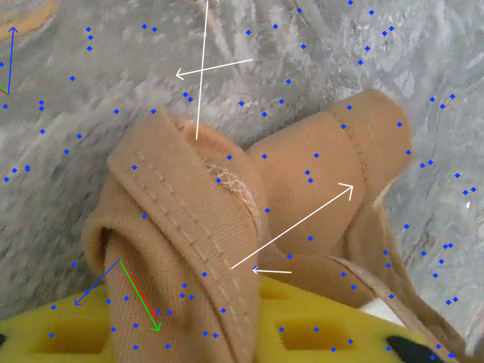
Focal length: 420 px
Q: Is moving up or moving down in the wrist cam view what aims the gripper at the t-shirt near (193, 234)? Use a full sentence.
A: To point straight at the t-shirt near (193, 234), the robot's hand shifts in its camera picture up.
